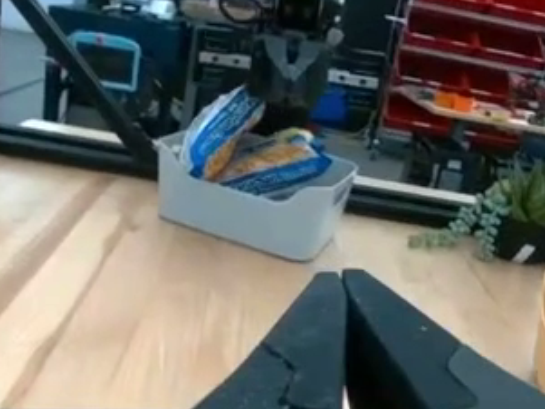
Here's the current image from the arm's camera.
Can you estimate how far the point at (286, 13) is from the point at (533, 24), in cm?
419.4 centimetres.

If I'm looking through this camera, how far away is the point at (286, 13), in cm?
55.0 centimetres.

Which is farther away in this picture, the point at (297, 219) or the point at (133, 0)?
The point at (133, 0).

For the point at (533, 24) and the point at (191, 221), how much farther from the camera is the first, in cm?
353.8 centimetres.

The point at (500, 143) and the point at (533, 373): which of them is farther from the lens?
The point at (500, 143).

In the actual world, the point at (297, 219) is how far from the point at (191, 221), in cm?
11.5 centimetres.

